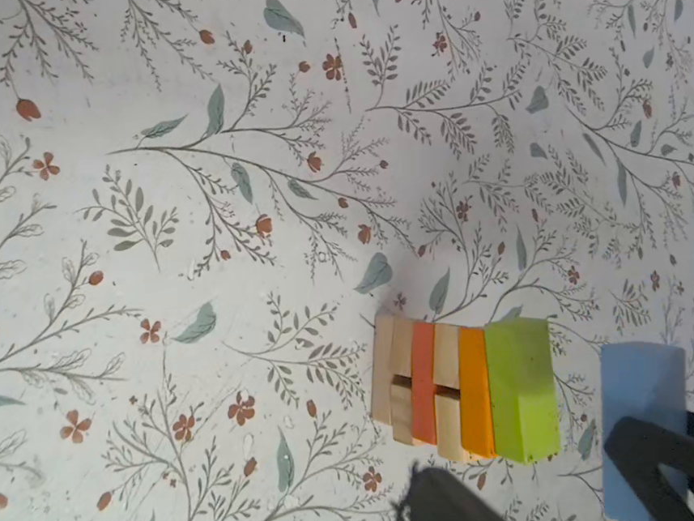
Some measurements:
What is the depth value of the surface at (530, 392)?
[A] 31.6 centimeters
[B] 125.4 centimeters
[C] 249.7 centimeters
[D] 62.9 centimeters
[A]
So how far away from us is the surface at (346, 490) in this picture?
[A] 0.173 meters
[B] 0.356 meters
[B]
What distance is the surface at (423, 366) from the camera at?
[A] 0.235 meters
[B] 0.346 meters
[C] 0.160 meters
[B]
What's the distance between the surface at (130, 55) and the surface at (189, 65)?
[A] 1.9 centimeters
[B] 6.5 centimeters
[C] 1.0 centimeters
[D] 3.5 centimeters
[D]
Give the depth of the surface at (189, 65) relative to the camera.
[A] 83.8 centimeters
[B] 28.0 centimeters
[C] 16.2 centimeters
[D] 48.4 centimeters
[B]
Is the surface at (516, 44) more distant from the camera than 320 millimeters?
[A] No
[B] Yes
[B]
